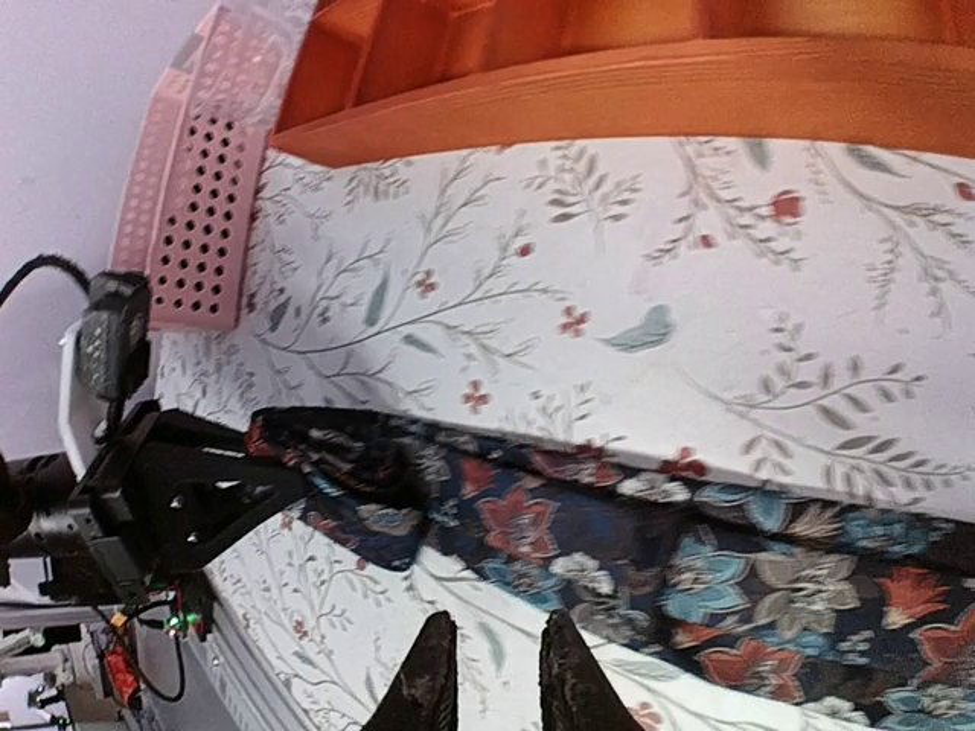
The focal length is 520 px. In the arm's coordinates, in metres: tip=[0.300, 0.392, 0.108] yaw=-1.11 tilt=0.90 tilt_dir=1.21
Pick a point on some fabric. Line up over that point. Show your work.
Fabric: pixel (783, 597)
Spot straight below the gripper: (496, 627)
Gap right in the image ≈ 0.042 m
Gap up in the image ≈ -0.013 m (measured in the arm's xy plane; from this camera angle, the point appears above the landing spot)
Image right, in the arm's axes = (cos(yaw), sin(yaw)) = (cos(-1.11), sin(-1.11)) = (0.445, -0.896)
Image up, in the arm's axes = (-sin(yaw), cos(yaw)) = (0.896, 0.445)
Move = gap right * image right + gap up * image up = 0.042 * (0.445, -0.896) + (-0.013) * (0.896, 0.445) = (0.007, -0.043) m
Goal = tip + move = (0.300, 0.392) + (0.007, -0.043) = (0.307, 0.349) m
Distance to move = sqrt(0.007^2 + (-0.043)^2) = 0.044 m
Lined up to begin with (within 0.02 m)? 0.044 >= 0.02, so no
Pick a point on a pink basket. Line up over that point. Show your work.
Pink basket: pixel (185, 224)
Spot straight below the gripper: (496, 627)
Gap right in the image ≈ -0.308 m
Gap up in the image ≈ 0.198 m
Image right, in the arm's axes = (cos(yaw), sin(yaw)) = (cos(-1.11), sin(-1.11)) = (0.445, -0.896)
Image up, in the arm's axes = (-sin(yaw), cos(yaw)) = (0.896, 0.445)
Move = gap right * image right + gap up * image up = -0.308 * (0.445, -0.896) + 0.198 * (0.896, 0.445) = (0.040, 0.364) m
Goal = tip + move = (0.300, 0.392) + (0.040, 0.364) = (0.340, 0.756) m
Distance to move = sqrt(0.040^2 + 0.364^2) = 0.366 m
Lined up to begin with (within 0.02 m)? 0.366 >= 0.02, so no
